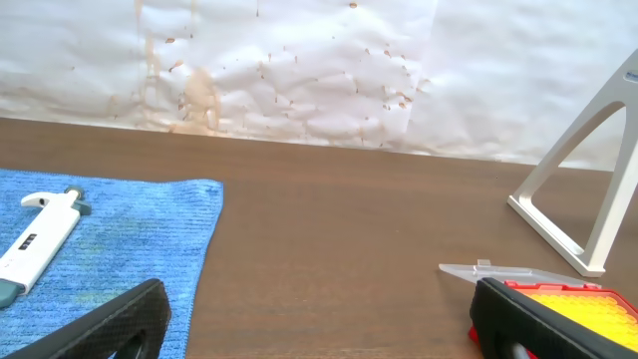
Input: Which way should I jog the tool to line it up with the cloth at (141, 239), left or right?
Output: Left
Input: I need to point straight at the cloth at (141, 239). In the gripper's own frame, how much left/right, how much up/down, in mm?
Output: Left by 198 mm, down by 138 mm
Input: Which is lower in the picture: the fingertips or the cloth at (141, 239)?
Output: The fingertips
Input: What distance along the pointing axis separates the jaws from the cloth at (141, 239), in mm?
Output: 198 mm
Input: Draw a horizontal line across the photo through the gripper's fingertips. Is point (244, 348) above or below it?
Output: Below
